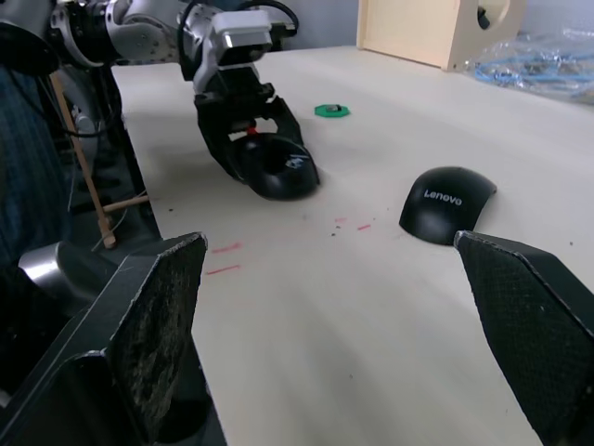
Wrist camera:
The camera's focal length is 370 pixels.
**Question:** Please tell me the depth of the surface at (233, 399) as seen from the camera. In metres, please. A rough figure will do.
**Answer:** 0.16 metres.

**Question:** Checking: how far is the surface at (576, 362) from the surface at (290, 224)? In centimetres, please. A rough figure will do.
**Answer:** 22 centimetres.

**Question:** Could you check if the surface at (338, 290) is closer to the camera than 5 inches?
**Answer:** No.

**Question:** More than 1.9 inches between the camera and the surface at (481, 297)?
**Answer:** Yes.

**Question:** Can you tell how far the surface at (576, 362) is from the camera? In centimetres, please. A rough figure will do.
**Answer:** 6 centimetres.

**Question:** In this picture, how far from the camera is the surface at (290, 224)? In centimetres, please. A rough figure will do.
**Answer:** 27 centimetres.

